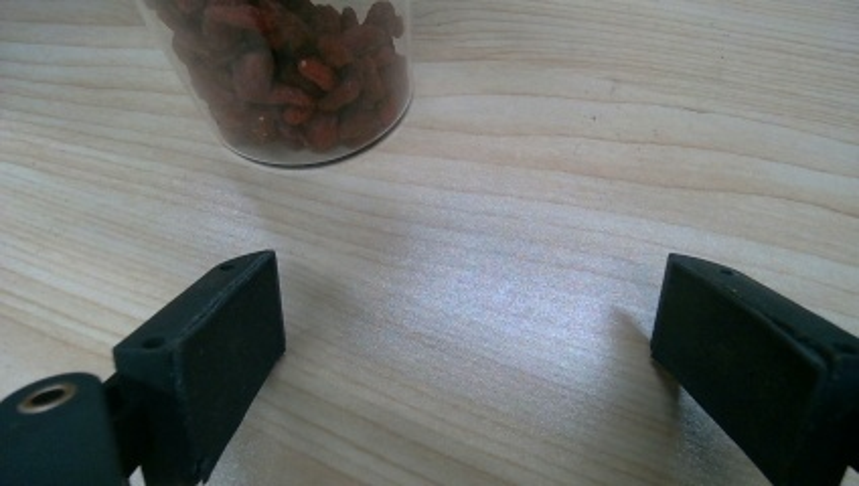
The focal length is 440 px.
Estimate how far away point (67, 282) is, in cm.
10.7
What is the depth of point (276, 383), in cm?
9.5
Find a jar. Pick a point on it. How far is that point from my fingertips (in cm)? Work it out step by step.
Where the fingertips would meet: at (463, 268), depth ~ 11.2 cm
Jar: at (294, 67), depth ~ 9.8 cm
Forward = object depth - fingertip depth = 9.8 - 11.2 = -1.4 cm
Right of the fingertips ~ -3.9 cm
Down from the fingertips ~ -4.6 cm
Distance = sqrt(forward**2 + right**2 + down**2) = sqrt((-1.4)**2 + (-3.9)**2 + (-4.6)**2) = 6.2 cm
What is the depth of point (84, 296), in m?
0.105
